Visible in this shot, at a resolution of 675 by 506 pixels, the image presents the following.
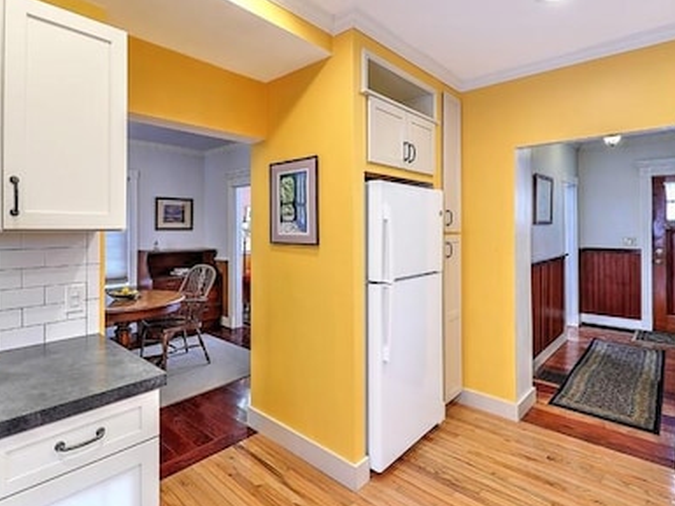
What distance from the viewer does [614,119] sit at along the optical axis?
101 inches

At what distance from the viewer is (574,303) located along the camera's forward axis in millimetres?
5793

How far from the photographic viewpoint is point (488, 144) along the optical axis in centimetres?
305

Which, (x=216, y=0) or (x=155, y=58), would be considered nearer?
(x=216, y=0)

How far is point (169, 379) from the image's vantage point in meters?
3.47

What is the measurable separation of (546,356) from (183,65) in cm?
427

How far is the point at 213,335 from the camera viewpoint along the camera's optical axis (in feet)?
16.4

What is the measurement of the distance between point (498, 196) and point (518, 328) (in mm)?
937

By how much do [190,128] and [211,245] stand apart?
3.64 metres

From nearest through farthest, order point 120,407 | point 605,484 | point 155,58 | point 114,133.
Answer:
point 120,407
point 114,133
point 155,58
point 605,484

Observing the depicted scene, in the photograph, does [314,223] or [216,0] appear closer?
[216,0]

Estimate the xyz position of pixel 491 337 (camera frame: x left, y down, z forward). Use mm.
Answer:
(-1077, 585, 3123)

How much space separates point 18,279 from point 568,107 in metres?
3.15

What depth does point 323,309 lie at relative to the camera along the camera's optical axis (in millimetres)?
2314

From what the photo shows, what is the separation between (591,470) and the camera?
8.30 ft

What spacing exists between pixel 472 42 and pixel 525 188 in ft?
3.74

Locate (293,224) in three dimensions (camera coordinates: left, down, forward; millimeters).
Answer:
(286, -182, 2418)

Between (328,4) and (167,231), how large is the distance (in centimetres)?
414

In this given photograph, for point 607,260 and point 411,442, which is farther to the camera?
point 607,260

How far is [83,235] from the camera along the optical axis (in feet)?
5.19

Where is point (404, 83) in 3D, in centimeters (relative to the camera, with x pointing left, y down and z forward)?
(-42, -115, 269)

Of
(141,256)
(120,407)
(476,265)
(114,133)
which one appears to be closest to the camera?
(120,407)

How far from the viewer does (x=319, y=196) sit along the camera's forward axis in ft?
7.46
